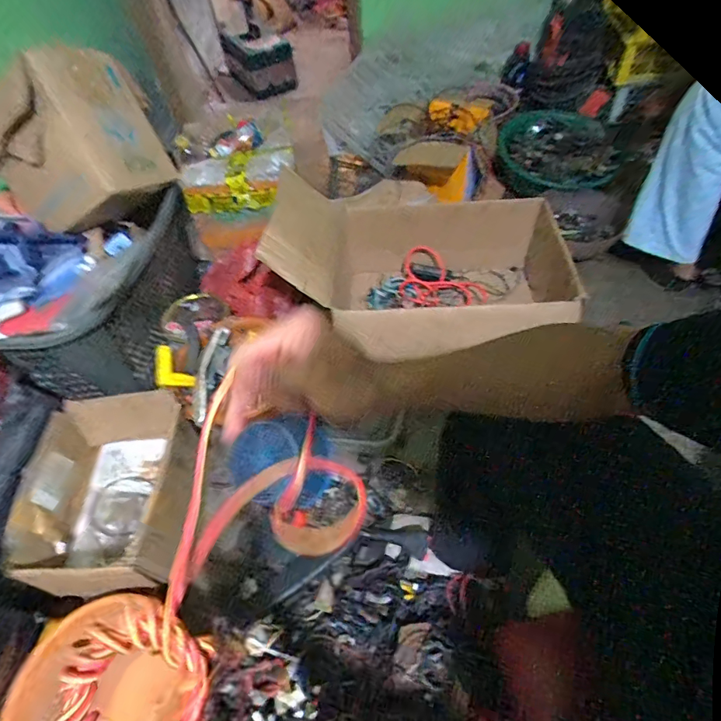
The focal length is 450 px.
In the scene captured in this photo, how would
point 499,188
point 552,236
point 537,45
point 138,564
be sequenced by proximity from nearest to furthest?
point 138,564 < point 552,236 < point 499,188 < point 537,45

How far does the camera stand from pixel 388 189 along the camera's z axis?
1313 millimetres

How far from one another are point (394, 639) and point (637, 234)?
0.984 metres

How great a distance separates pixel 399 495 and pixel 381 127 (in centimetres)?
104.2

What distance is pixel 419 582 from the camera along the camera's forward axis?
742 mm

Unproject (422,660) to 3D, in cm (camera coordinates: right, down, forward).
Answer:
(8.9, 43.1, 64.3)

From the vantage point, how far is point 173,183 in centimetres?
98.2

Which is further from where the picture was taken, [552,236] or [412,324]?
[552,236]

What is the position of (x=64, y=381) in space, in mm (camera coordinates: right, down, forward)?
(-566, 41, 857)

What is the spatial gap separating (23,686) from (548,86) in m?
2.098

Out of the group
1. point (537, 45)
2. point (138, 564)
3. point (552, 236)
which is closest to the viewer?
point (138, 564)

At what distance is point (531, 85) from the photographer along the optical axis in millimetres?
1636

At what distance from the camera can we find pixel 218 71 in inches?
94.94

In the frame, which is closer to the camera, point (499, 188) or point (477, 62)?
point (499, 188)

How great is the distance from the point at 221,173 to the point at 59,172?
1.013 ft

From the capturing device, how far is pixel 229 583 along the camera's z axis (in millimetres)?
770

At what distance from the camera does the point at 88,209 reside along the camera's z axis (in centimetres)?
88.1

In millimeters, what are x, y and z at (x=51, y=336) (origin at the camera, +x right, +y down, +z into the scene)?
(-530, -42, 769)

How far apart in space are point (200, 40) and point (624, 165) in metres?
2.196

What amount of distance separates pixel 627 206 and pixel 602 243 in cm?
24.1

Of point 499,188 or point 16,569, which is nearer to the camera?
point 16,569

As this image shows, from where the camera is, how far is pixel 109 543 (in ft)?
2.594

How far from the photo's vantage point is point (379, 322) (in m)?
0.849
